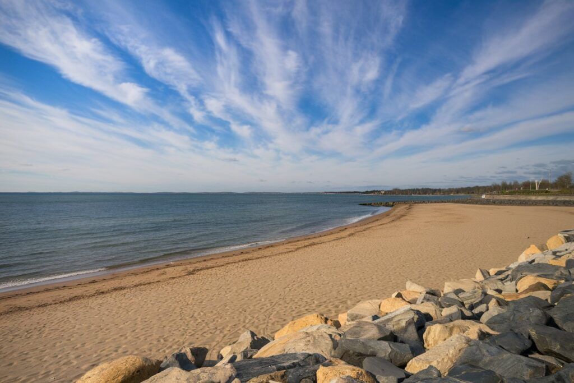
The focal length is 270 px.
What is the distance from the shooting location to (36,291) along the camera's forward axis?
1231cm

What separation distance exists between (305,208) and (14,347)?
201ft

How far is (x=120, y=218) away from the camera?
139 feet

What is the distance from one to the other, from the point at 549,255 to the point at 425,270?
4.17m

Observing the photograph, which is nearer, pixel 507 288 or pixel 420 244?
pixel 507 288

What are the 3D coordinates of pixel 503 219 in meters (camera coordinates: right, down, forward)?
(22.81, 2.95, 28.75)

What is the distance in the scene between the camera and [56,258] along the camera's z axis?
720 inches

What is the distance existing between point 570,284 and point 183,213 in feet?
170

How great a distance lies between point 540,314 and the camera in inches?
151

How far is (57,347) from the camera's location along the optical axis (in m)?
6.91

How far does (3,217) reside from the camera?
45.4 metres

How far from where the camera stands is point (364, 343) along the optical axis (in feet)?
12.0

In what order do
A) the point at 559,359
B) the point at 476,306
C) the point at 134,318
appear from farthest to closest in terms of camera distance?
the point at 134,318, the point at 476,306, the point at 559,359

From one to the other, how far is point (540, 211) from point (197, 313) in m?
48.7

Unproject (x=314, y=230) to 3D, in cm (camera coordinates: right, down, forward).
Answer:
(304, 432, 3052)

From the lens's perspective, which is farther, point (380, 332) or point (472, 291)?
point (472, 291)

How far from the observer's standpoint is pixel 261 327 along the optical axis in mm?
7160

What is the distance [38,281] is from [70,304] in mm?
6137

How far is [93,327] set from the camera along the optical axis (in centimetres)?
796

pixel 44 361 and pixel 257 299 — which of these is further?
pixel 257 299

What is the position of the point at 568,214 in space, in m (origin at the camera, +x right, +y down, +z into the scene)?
(34.71, 2.83, 33.66)

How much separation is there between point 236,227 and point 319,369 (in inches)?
1202

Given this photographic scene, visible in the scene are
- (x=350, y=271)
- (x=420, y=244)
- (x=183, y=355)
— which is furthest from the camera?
(x=420, y=244)
